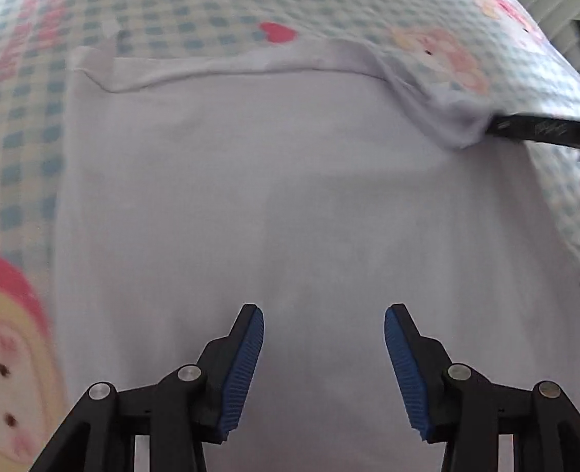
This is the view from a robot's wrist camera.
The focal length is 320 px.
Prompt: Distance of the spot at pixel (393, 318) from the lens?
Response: 0.103 m.

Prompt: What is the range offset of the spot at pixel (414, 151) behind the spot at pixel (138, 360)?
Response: 0.101 m.

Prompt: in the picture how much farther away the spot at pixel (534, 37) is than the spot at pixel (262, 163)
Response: 0.198 m.

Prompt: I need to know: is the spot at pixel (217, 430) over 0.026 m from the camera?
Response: Yes.

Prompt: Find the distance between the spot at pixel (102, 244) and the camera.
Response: 0.135 m.

